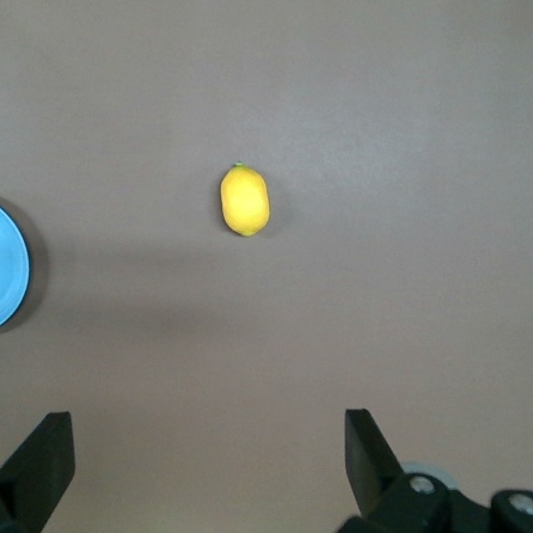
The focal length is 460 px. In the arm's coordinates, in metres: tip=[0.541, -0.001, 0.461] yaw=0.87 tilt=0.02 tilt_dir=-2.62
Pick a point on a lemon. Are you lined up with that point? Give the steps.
Lemon: pixel (244, 187)
Going straight down, the gripper lands at: (236, 255)
Error right in the picture ≈ 0.012 m
Error up in the picture ≈ 0.090 m
Picture right, in the arm's axes = (cos(yaw), sin(yaw)) = (cos(0.87), sin(0.87)) = (0.645, 0.764)
Picture up, in the arm's axes = (-sin(yaw), cos(yaw)) = (-0.764, 0.645)
Move = error right × picture right + error up × picture up = 0.012 × (0.645, 0.764) + 0.090 × (-0.764, 0.645) = (-0.061, 0.067) m
Goal = tip + move = (0.541, -0.001) + (-0.061, 0.067) = (0.480, 0.066) m
Length of the move = √((-0.061)² + 0.067²) = 0.091 m
Lined up (within 0.02 m)? 0.091 ≥ 0.02, so no
